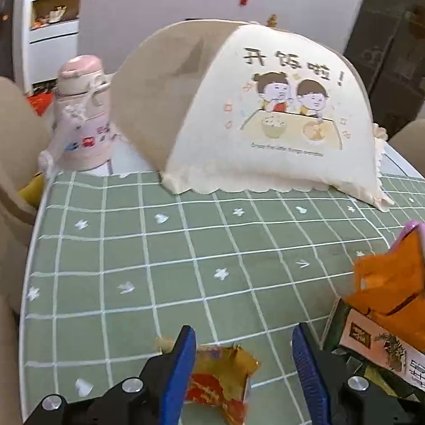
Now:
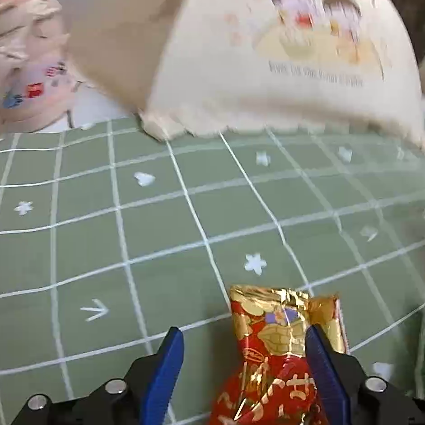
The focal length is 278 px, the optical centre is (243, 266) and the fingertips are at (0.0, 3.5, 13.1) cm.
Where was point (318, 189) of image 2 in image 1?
[272, 235]
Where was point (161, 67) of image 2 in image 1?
[177, 141]
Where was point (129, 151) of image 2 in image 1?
[152, 199]
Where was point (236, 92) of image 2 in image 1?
[226, 163]
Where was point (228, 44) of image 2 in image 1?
[224, 126]
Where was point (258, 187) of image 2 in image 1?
[232, 229]
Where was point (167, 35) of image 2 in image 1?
[182, 120]
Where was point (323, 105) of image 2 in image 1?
[289, 173]
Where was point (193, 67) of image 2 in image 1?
[198, 142]
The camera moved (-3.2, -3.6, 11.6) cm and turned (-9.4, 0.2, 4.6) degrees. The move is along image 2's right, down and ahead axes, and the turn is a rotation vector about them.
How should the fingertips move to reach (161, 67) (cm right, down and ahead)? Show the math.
Same point in image 1: (177, 141)
Lens distortion: too large to triangulate
Depth by eye ≈ 19.9 cm
Right of the camera ≈ -7.5 cm
Down from the camera ≈ -18.4 cm
Offset = (right, down, depth) − fingertips = (-7.5, -18.4, 19.9) − (0.0, 3.5, 13.1) = (-7.5, -21.9, 6.8) cm
Between the fingers? no
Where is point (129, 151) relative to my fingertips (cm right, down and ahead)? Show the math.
Same point in image 1: (152, 199)
Lens distortion: too large to triangulate
Depth by eye ≈ 20.5 cm
Right of the camera ≈ -9.5 cm
Down from the camera ≈ -9.6 cm
Offset = (right, down, depth) − fingertips = (-9.5, -9.6, 20.5) − (0.0, 3.5, 13.1) = (-9.5, -13.1, 7.4) cm
Between the fingers? no
